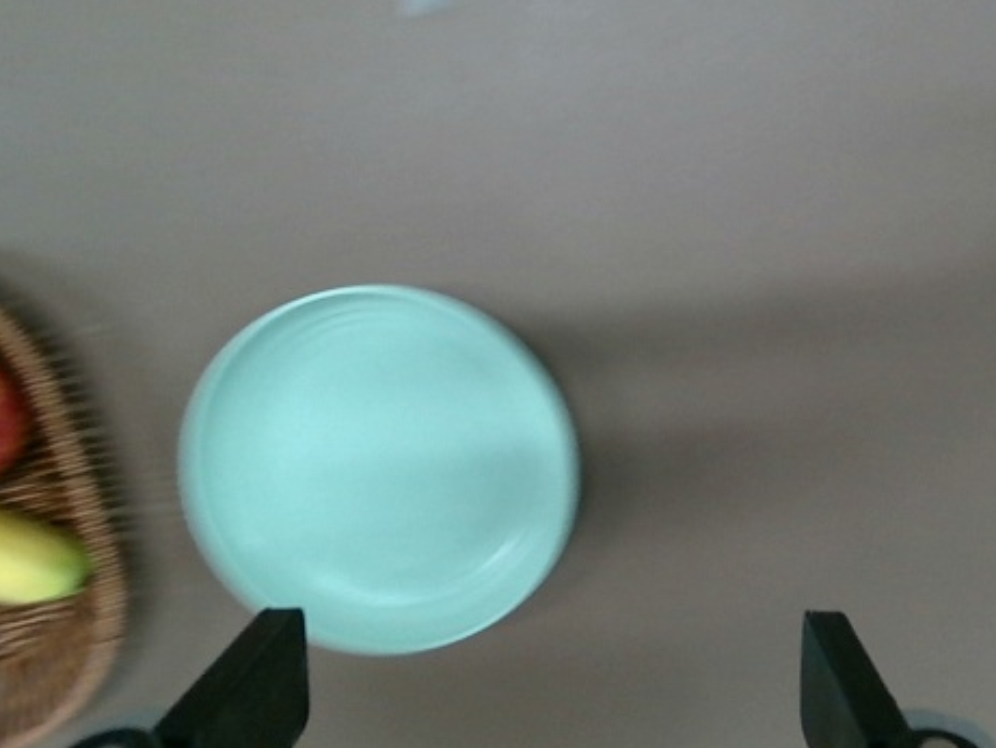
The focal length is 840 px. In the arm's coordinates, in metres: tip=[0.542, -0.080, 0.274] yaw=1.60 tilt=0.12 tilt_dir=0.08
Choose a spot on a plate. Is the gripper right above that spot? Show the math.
Plate: at (377, 465)
Spot straight below the gripper: (586, 321)
Error right in the image ≈ -0.114 m
Error up in the image ≈ -0.075 m
Image right, in the arm's axes = (cos(yaw), sin(yaw)) = (cos(1.60), sin(1.60)) = (-0.029, 1.000)
Image up, in the arm's axes = (-sin(yaw), cos(yaw)) = (-1.000, -0.029)
Move = error right * image right + error up * image up = -0.114 * (-0.029, 1.000) + (-0.075) * (-1.000, -0.029) = (0.078, -0.112) m
New position = tip + move = (0.542, -0.080) + (0.078, -0.112) = (0.620, -0.192) m
Distance to move = sqrt(0.078^2 + (-0.112)^2) = 0.136 m
Lined up (within 0.02 m)? 0.136 >= 0.02, so no
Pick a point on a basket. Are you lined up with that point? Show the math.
Basket: at (42, 692)
Spot straight below the gripper: (586, 321)
Error right in the image ≈ -0.299 m
Error up in the image ≈ -0.193 m
Image right, in the arm's axes = (cos(yaw), sin(yaw)) = (cos(1.60), sin(1.60)) = (-0.029, 1.000)
Image up, in the arm's axes = (-sin(yaw), cos(yaw)) = (-1.000, -0.029)
Move = error right * image right + error up * image up = -0.299 * (-0.029, 1.000) + (-0.193) * (-1.000, -0.029) = (0.202, -0.293) m
New position = tip + move = (0.542, -0.080) + (0.202, -0.293) = (0.744, -0.373) m
Distance to move = sqrt(0.202^2 + (-0.293)^2) = 0.356 m
Lined up (within 0.02 m)? 0.356 >= 0.02, so no
